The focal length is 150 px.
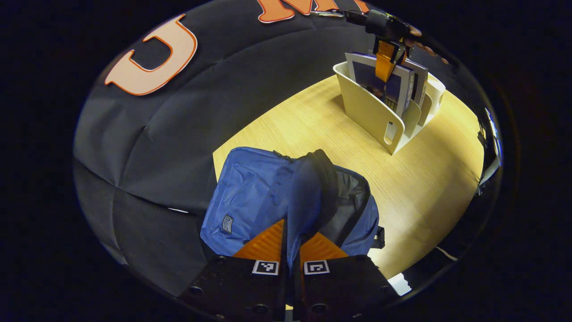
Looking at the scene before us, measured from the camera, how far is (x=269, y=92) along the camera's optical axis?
50.1 centimetres

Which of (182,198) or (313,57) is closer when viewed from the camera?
(313,57)

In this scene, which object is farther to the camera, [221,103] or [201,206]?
[201,206]

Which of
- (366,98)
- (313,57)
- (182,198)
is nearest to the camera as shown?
(366,98)

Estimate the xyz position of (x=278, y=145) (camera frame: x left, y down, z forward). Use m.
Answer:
(0.020, -0.067, 0.481)

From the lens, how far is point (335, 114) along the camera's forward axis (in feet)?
1.453

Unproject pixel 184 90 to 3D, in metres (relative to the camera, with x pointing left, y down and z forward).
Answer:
(0.320, -0.264, 0.315)

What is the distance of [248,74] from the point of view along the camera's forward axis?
389mm

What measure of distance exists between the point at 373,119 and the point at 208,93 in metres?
0.510

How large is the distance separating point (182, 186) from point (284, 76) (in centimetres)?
72.5

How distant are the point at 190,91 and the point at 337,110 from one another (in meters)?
0.505

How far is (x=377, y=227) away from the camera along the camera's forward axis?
24.0 centimetres

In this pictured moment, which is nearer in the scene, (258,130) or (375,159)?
(375,159)

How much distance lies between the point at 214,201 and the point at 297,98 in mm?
539

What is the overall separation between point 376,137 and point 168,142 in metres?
0.713

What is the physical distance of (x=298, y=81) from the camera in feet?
1.670

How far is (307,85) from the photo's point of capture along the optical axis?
54.6 centimetres

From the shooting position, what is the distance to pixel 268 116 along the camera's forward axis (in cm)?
57.2

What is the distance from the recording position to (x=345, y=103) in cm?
37.2

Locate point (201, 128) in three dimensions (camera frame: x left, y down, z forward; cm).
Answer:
(32.5, -15.5, 47.8)

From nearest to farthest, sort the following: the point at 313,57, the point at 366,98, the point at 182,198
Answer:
the point at 366,98, the point at 313,57, the point at 182,198

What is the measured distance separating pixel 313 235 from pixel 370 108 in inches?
13.17

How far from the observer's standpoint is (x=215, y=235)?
0.948 ft
